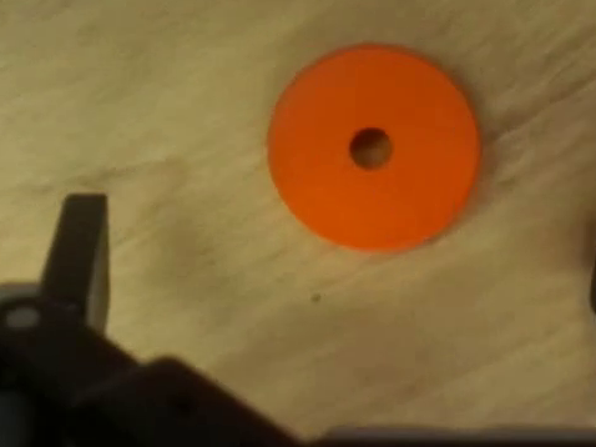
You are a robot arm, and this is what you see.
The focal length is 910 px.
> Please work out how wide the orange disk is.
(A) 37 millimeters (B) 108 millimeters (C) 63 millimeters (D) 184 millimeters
A
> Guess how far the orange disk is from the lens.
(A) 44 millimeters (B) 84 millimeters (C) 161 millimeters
C
